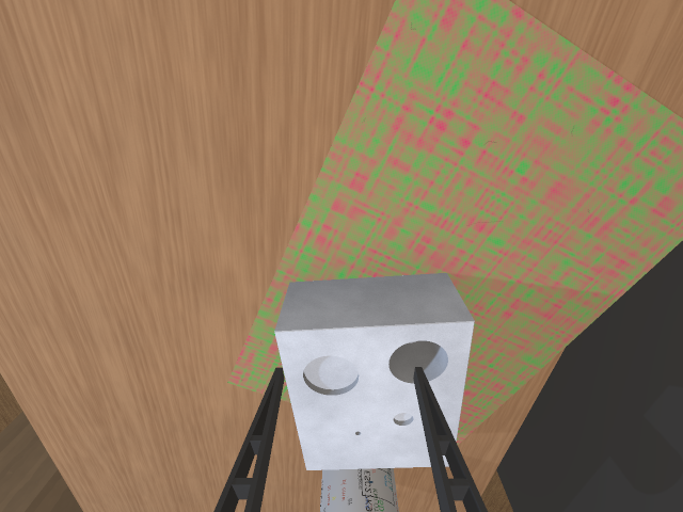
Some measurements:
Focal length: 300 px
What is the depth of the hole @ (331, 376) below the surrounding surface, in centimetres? 0.5
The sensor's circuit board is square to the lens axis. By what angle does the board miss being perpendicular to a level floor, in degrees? 63
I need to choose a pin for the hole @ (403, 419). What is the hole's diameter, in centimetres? 1.4
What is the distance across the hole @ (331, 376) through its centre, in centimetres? 3.7
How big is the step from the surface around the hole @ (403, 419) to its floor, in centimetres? 0.4
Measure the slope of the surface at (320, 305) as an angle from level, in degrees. 90
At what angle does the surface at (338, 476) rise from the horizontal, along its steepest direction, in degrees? 90
